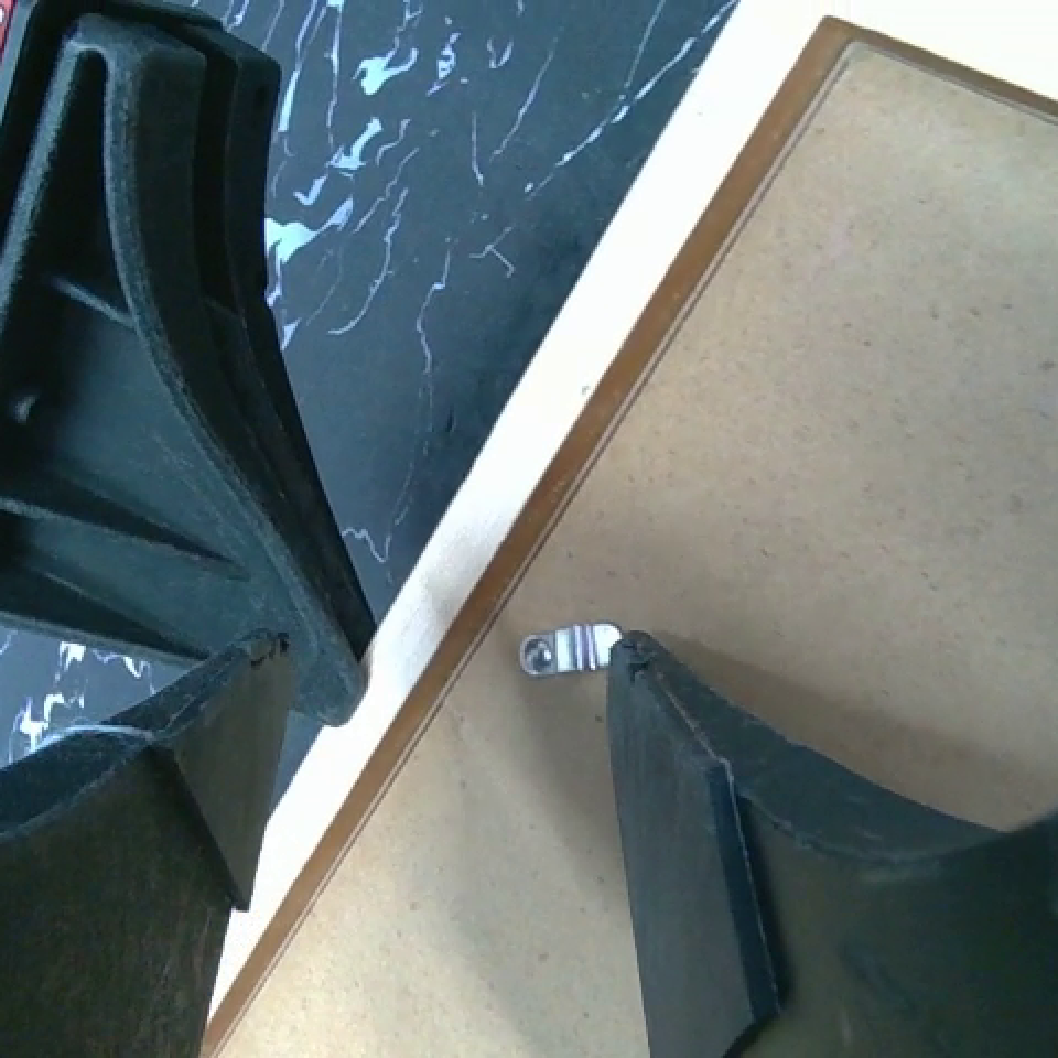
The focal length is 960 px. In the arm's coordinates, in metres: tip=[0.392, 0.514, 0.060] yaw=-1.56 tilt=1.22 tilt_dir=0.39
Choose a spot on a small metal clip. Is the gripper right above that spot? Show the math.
Small metal clip: pixel (563, 651)
Spot straight below the gripper: (545, 657)
Gap right in the image ≈ 0.005 m
Gap up in the image ≈ 0.001 m
Image right, in the arm's axes = (cos(yaw), sin(yaw)) = (cos(-1.56), sin(-1.56)) = (0.011, -1.000)
Image up, in the arm's axes = (-sin(yaw), cos(yaw)) = (1.000, 0.011)
Move = gap right * image right + gap up * image up = 0.005 * (0.011, -1.000) + 0.001 * (1.000, 0.011) = (0.001, -0.005) m
New position = tip + move = (0.392, 0.514) + (0.001, -0.005) = (0.393, 0.509) m
Length of the move = sqrt(0.001^2 + (-0.005)^2) = 0.005 m
Lined up (within 0.02 m)? 0.005 < 0.02, so yes
